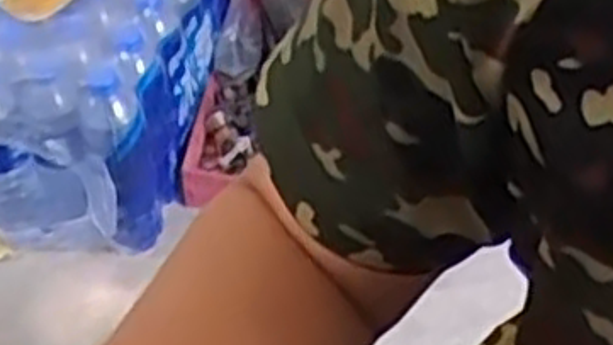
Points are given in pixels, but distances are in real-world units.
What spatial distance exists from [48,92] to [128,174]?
0.112m

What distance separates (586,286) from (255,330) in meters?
0.123

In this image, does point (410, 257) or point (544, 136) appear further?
point (410, 257)

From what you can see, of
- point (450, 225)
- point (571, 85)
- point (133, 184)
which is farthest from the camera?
point (133, 184)

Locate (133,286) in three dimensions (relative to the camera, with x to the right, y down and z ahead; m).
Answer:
(-0.184, 0.121, 1.120)

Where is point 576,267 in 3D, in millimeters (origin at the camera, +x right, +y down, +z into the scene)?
(73, 26, 300)

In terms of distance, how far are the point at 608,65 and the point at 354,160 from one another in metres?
0.122

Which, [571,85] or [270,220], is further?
[270,220]

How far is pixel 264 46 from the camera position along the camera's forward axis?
1.263 meters

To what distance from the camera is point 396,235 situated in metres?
0.385

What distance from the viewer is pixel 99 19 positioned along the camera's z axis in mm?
1088

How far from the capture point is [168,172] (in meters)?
1.152

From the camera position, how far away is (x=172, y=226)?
3.722ft

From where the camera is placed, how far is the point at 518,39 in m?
0.292

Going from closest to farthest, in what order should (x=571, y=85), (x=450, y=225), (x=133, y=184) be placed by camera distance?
1. (x=571, y=85)
2. (x=450, y=225)
3. (x=133, y=184)

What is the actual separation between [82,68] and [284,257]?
27.39 inches

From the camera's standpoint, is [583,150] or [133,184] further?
[133,184]

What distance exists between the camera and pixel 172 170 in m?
1.155

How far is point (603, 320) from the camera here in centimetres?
30.2

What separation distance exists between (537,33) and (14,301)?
2.943ft

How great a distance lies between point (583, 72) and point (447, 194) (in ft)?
0.302

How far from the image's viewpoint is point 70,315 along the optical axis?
3.577ft

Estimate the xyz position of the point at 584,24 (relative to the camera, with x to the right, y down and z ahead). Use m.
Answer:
(0.069, -0.037, 0.276)
